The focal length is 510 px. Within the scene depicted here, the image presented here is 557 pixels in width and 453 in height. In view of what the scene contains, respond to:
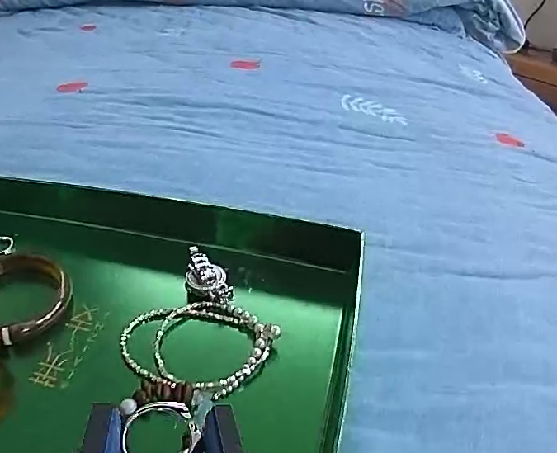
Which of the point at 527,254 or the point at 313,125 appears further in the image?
the point at 313,125

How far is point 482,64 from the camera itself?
96.8 cm

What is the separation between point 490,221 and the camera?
0.419 m

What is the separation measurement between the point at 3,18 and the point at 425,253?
130.3 centimetres

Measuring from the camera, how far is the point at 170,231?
0.338m

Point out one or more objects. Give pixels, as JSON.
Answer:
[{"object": "brown bangle", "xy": [60, 301]}]

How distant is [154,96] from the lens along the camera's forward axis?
59.5 cm

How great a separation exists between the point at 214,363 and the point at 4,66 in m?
0.722

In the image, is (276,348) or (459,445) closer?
(459,445)

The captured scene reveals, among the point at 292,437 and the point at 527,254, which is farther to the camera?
the point at 527,254

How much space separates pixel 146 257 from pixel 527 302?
268 mm

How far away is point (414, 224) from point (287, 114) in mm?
237

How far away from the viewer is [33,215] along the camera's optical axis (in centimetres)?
35.3

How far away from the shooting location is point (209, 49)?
31.62 inches

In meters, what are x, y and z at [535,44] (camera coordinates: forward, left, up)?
(1.637, -0.980, 0.679)

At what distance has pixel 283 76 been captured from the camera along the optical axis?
700 millimetres

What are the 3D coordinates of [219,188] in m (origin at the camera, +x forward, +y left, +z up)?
(0.416, 0.047, 0.031)

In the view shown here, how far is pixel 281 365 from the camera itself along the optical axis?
26.3 centimetres
